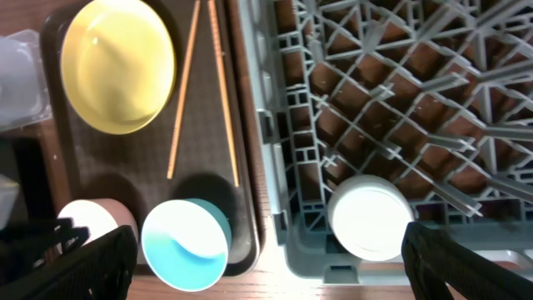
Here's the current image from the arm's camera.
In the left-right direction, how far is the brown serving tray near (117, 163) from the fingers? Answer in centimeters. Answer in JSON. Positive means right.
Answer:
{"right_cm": -22.1}
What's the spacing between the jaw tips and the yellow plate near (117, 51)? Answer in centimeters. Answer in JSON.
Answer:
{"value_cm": 39.3}
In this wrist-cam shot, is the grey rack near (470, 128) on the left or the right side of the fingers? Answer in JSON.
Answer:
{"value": "right"}
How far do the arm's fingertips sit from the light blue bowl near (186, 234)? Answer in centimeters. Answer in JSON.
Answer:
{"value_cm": 31.6}
